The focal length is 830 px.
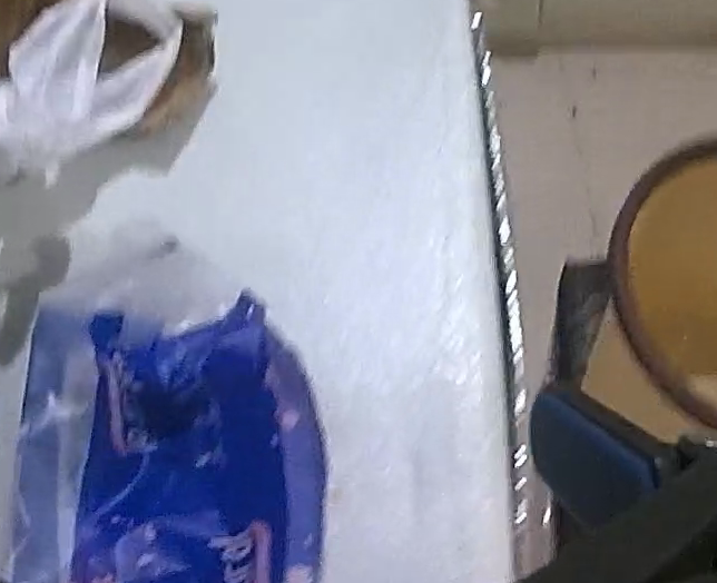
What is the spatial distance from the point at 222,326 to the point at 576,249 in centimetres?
99.4

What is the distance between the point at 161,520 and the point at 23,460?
42mm

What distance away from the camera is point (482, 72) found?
0.31 metres

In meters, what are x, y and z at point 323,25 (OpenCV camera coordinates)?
(-0.014, -0.112, 0.337)

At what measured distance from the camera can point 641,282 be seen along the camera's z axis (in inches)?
27.78

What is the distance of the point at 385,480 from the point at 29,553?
0.332ft

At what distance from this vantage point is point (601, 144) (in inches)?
49.10

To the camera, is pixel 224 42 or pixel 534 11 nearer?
pixel 224 42

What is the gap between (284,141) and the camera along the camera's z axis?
0.999 ft

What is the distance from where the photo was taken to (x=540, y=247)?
1163 mm

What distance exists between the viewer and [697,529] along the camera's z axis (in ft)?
0.24

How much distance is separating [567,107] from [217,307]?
3.811 ft

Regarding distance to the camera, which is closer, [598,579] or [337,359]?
[598,579]

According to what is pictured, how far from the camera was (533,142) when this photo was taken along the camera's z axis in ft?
4.12

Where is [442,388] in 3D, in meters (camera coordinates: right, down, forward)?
(0.026, 0.030, 0.249)

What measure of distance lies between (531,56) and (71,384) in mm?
1268

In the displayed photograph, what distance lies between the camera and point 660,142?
48.93 inches

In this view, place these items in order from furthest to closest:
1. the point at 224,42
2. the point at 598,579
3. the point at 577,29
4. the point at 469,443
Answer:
the point at 577,29, the point at 224,42, the point at 469,443, the point at 598,579

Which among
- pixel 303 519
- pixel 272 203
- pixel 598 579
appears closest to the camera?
pixel 598 579

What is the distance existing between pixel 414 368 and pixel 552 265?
93.3 centimetres

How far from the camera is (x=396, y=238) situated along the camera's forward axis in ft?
0.91

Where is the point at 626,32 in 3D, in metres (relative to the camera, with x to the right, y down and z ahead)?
(0.466, -0.427, 1.314)

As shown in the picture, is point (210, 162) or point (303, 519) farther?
point (210, 162)
